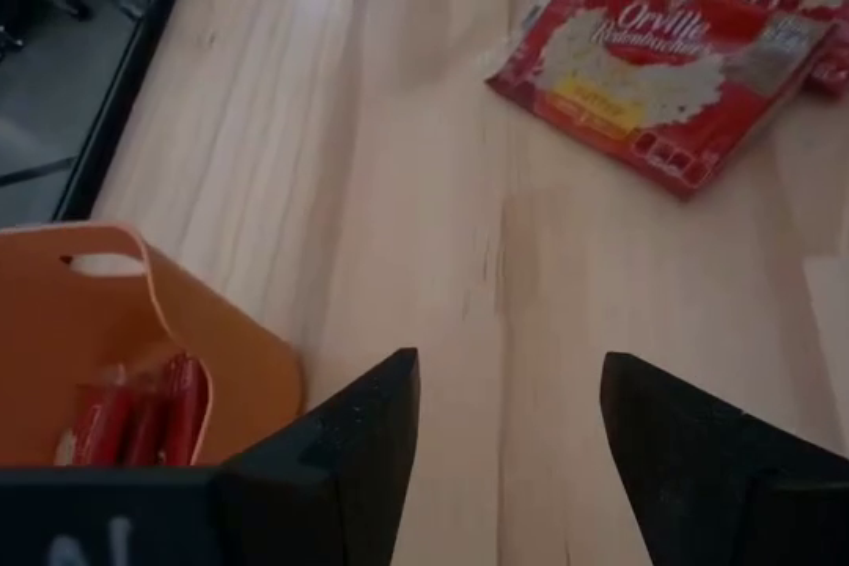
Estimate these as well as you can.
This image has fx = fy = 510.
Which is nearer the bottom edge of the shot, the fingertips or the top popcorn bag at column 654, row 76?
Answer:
the fingertips
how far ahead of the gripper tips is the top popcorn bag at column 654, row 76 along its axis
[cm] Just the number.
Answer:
19.6
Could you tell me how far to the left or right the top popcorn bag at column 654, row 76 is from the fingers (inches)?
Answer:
right 3.4
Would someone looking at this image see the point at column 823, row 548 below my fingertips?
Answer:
yes
